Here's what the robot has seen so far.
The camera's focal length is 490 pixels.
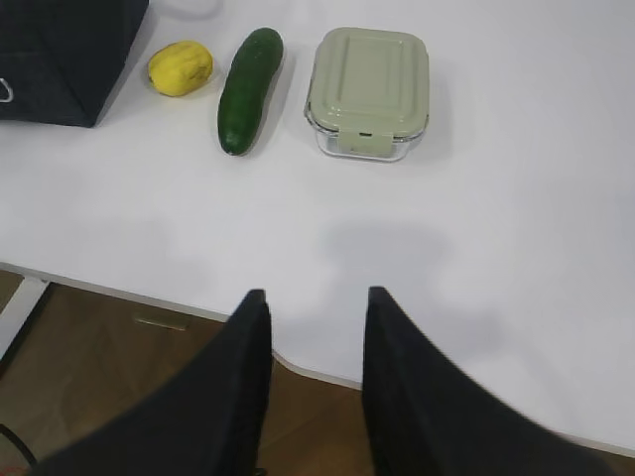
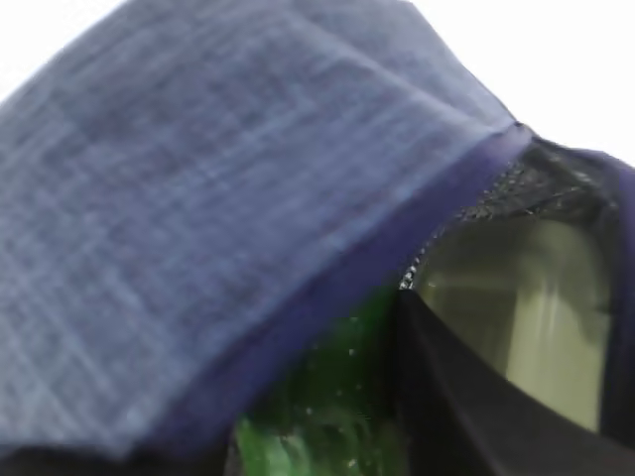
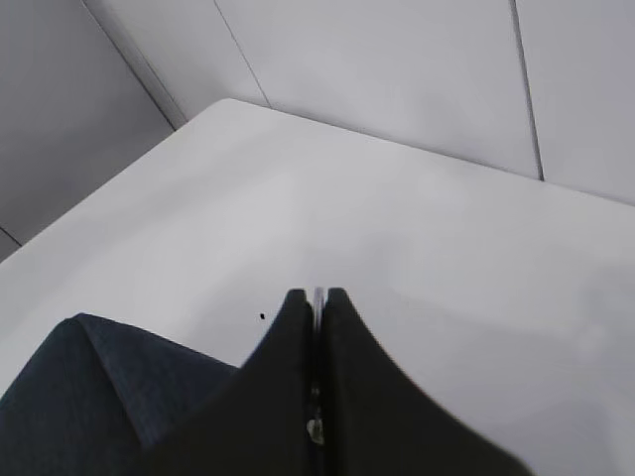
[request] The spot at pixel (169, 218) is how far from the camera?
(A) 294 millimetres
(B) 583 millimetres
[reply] (B) 583 millimetres
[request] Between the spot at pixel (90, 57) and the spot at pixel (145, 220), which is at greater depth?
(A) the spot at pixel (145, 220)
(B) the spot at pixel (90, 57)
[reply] (B) the spot at pixel (90, 57)
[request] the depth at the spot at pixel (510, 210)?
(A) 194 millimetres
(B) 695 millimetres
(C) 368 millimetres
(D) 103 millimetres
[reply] (C) 368 millimetres
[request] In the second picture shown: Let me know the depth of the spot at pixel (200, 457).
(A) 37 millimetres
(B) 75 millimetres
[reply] (B) 75 millimetres
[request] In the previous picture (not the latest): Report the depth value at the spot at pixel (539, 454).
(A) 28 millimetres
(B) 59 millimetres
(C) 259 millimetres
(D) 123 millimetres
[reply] (B) 59 millimetres
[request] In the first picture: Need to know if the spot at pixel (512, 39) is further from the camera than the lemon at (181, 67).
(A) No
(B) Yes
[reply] (B) Yes
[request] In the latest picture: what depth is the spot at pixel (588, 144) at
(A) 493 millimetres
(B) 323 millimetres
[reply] (B) 323 millimetres
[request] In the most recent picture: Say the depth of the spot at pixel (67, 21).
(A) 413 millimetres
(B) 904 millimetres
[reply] (B) 904 millimetres
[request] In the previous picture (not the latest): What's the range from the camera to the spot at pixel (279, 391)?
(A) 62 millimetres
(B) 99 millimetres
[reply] (B) 99 millimetres
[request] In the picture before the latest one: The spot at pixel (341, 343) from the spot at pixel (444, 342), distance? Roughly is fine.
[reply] 21 millimetres.
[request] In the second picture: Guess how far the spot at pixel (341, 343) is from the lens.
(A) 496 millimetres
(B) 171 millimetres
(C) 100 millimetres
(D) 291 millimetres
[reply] (C) 100 millimetres
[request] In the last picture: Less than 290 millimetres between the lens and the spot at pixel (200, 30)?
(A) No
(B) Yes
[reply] (A) No
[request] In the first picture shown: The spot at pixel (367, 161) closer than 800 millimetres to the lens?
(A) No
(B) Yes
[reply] (B) Yes
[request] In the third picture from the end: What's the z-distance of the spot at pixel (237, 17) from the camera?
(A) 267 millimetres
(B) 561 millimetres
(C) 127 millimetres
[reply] (B) 561 millimetres
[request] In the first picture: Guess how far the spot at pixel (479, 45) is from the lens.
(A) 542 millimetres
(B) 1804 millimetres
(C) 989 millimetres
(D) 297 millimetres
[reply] (A) 542 millimetres
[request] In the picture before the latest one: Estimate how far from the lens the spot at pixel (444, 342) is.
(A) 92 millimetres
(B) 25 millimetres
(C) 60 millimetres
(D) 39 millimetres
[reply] (A) 92 millimetres
